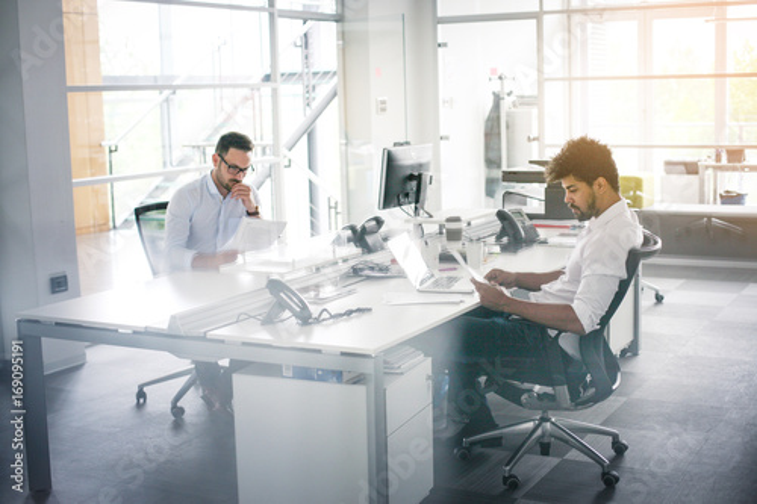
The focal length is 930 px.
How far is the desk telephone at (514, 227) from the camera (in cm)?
530.5
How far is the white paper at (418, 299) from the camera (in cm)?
383.4
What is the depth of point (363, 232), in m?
4.852
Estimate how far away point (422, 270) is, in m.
4.098
